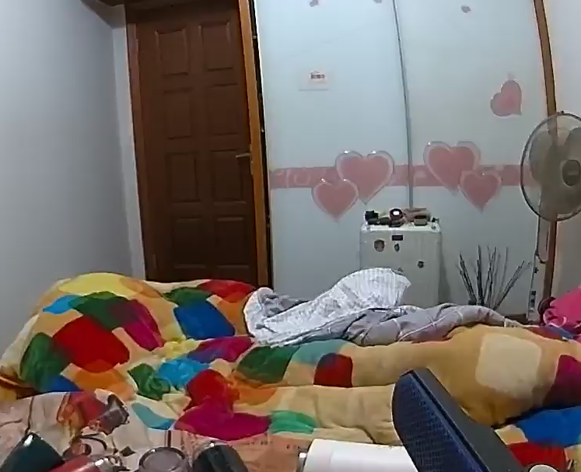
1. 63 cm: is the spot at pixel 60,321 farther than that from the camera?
Yes.
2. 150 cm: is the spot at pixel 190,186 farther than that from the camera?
Yes.
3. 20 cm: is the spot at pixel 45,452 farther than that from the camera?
Yes.
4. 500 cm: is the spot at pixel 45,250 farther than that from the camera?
No.
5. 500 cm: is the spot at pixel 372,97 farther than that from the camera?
No.
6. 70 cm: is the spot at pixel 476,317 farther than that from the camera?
Yes.
